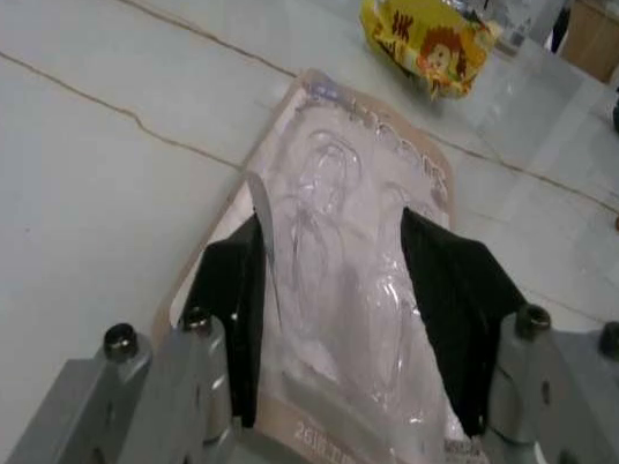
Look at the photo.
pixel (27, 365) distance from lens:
10 centimetres
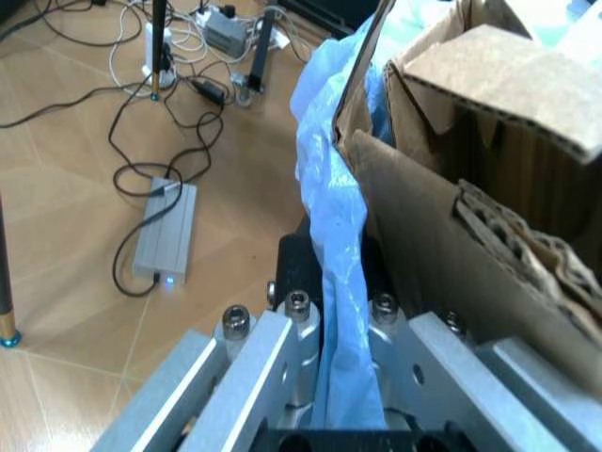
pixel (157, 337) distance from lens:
77 centimetres
